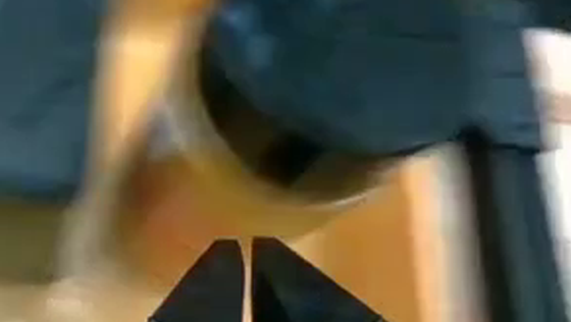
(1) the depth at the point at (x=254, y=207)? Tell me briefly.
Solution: The point at (x=254, y=207) lies at roughly 11.1 cm from the camera.
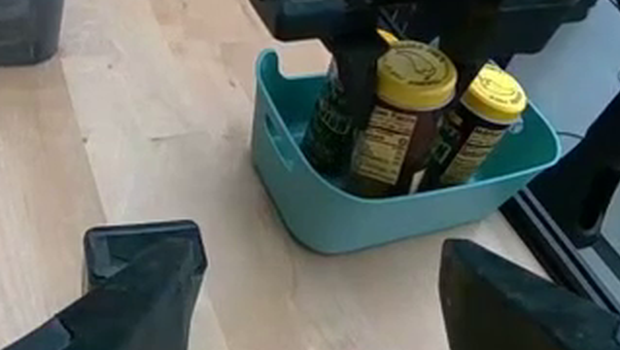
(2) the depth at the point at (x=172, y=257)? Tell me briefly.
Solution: The point at (x=172, y=257) lies at roughly 9.4 cm from the camera.
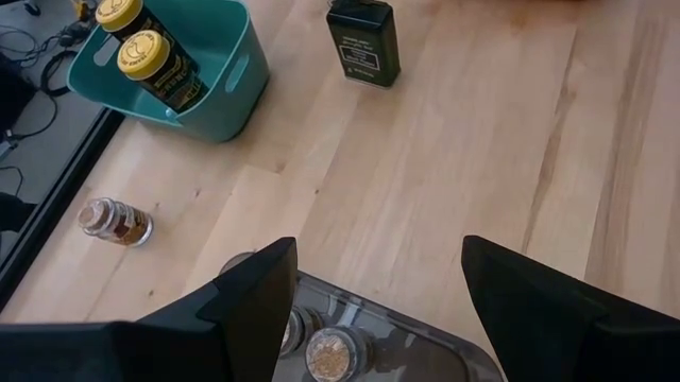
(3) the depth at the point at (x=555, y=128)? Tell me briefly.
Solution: The point at (x=555, y=128) lies at roughly 30.8 cm from the camera.
